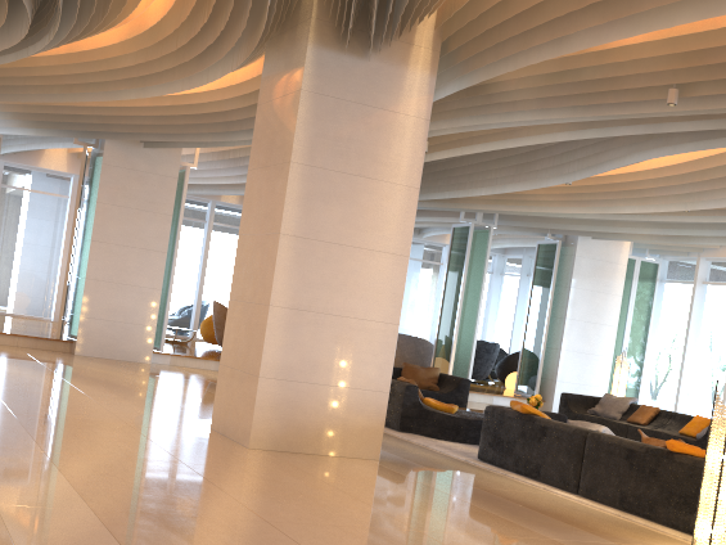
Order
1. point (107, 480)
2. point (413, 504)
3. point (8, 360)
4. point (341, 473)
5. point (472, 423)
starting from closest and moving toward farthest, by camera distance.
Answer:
point (107, 480) → point (413, 504) → point (341, 473) → point (472, 423) → point (8, 360)

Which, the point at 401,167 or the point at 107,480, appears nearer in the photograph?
the point at 107,480

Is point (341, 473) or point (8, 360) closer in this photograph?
point (341, 473)

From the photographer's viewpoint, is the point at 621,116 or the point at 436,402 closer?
the point at 621,116

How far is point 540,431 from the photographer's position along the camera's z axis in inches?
408

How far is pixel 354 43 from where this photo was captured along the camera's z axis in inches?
399

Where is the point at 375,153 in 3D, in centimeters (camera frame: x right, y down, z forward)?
(12, -105, 1023)

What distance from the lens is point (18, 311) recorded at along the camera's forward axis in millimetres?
25765

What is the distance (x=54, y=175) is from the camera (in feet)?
85.4

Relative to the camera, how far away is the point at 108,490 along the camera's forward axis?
22.6 ft

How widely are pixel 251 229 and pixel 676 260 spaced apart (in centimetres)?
1490

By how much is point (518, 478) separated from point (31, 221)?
18.1 metres

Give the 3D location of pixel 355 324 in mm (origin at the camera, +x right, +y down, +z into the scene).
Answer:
(-67, 467, 10192)

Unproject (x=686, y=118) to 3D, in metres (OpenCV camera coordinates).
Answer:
(3.10, -1.47, 10.89)

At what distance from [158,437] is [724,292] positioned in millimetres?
15239

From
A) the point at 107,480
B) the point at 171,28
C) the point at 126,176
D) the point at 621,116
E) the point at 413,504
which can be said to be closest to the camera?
the point at 107,480

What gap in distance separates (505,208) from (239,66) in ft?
29.7

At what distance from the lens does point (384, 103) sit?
1026 centimetres

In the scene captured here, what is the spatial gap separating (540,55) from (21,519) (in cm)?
556

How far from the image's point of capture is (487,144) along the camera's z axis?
13.9 metres

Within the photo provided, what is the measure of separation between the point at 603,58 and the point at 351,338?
11.1 ft

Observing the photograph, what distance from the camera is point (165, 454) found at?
8.76 m

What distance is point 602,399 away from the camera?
17.7 m
